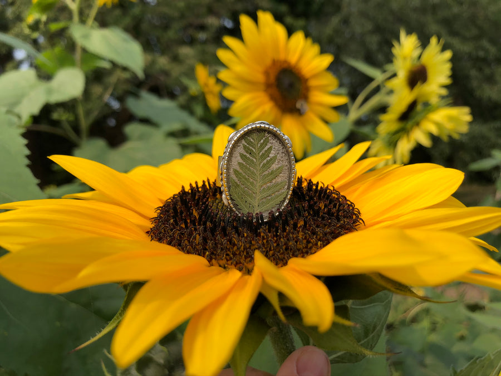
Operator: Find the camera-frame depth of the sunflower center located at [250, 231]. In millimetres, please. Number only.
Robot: 145
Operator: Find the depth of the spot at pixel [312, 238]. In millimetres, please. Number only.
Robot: 144
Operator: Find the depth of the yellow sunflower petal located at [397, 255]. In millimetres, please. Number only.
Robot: 107
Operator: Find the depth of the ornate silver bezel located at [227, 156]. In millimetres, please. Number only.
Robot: 146
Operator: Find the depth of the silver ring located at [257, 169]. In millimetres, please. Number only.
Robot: 148
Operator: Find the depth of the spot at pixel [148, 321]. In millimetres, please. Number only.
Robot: 107
